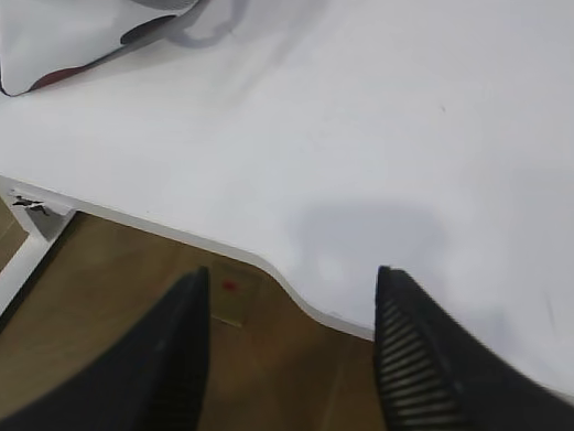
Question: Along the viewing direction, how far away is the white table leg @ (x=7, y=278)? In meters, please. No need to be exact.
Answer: Around 1.24 meters.

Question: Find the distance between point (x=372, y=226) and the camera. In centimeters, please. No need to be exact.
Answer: Around 37 centimeters.

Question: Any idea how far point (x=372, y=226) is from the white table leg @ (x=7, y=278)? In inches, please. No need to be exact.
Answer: Around 44 inches.

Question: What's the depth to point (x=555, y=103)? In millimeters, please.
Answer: Around 430 millimeters.

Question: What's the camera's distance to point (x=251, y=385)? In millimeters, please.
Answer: Around 1177 millimeters.

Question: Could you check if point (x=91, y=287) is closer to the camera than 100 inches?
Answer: Yes.

